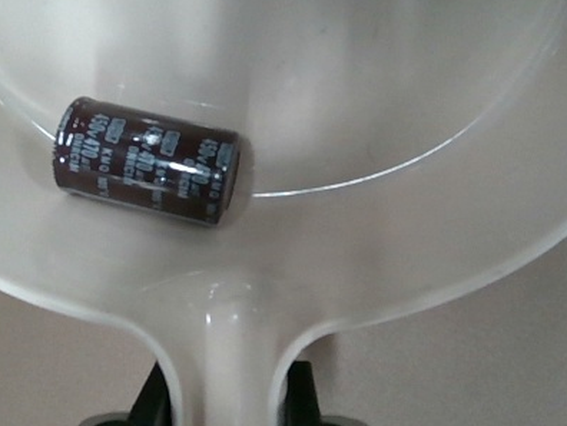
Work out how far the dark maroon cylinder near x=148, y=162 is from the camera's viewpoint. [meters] 0.17 meters
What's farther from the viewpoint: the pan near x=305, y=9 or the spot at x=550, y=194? the pan near x=305, y=9
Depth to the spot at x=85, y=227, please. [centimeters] 17 centimeters
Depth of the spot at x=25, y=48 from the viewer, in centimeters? 18 centimeters
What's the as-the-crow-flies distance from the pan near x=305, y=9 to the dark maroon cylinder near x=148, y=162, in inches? 3 inches
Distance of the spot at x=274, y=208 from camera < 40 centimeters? yes
